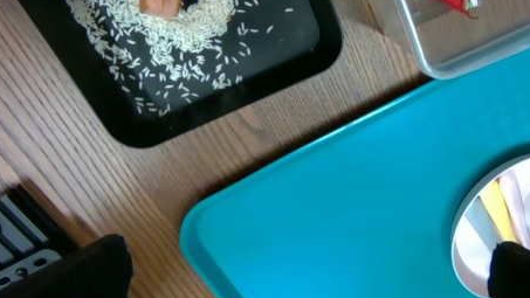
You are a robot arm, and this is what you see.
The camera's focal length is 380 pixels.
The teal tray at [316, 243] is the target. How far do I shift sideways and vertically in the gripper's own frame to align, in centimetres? right 0.5 cm / down 20.8 cm
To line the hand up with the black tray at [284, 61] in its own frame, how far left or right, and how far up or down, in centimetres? left 2.2 cm / down 2.2 cm
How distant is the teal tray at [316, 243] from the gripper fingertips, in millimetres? 303 mm
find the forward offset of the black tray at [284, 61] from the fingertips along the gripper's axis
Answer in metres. 0.234 m
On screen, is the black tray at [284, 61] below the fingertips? no
